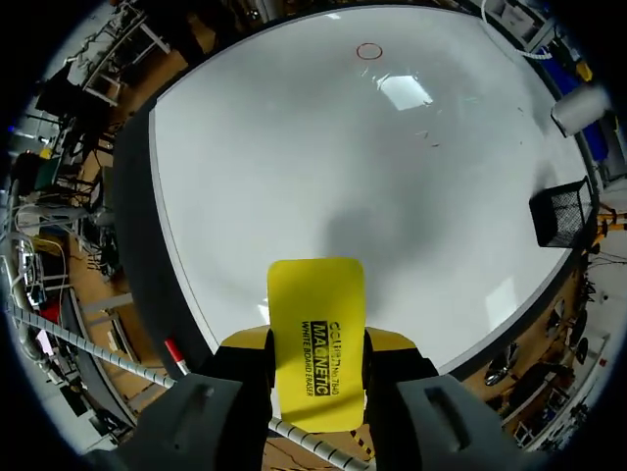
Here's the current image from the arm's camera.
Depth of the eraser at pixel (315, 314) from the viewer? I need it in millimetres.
about 92 millimetres
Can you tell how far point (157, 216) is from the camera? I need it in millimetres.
about 224 millimetres
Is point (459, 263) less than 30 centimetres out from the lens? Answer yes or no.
yes
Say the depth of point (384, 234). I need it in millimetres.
about 193 millimetres
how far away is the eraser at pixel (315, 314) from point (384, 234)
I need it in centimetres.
about 12.6 centimetres
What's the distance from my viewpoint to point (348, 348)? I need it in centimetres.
about 8.7 centimetres
